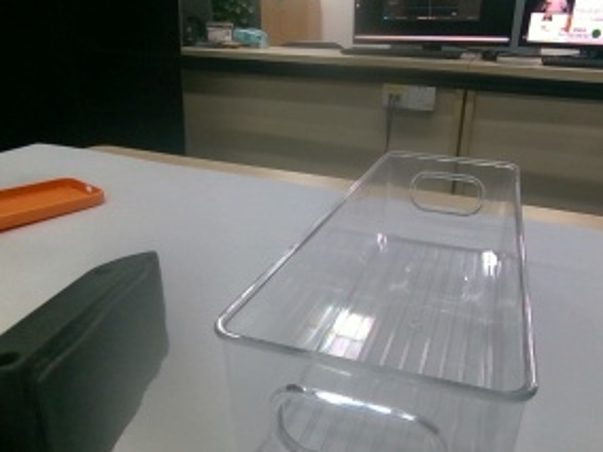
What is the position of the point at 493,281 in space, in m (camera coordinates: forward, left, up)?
(0.316, -0.137, -0.039)

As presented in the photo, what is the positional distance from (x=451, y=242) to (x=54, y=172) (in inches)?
18.08

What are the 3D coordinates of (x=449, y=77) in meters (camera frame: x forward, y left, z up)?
(1.114, -0.366, 0.367)

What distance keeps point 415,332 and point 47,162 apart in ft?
1.75

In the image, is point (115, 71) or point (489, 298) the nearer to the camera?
point (489, 298)

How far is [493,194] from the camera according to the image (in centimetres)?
34.0

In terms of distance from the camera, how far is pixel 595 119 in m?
1.31

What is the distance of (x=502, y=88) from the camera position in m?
1.07

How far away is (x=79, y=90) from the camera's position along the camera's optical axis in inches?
62.53

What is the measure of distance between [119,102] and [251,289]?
1.53 m

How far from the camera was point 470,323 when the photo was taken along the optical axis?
27.0 cm

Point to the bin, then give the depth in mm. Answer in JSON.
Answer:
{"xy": [398, 289], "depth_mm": 309}

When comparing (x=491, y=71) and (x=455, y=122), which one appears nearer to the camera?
(x=491, y=71)

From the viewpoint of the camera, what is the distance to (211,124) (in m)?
1.84

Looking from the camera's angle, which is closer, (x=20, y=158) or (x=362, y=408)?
(x=362, y=408)

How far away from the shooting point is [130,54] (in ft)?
4.77

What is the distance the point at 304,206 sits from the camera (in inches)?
17.95

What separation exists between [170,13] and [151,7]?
0.06 metres
